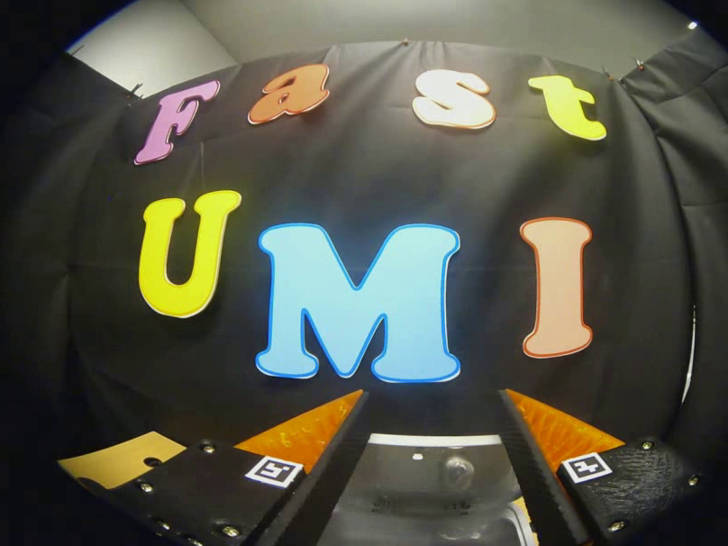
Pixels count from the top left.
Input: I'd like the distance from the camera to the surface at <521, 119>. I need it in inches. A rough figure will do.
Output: 18
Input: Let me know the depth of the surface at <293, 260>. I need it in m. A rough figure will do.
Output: 0.47
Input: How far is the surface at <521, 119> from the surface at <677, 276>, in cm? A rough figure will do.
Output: 53
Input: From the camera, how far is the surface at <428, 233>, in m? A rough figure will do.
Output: 0.44
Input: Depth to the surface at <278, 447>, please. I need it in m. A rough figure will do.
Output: 0.09
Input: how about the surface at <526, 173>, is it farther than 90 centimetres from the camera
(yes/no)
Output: no
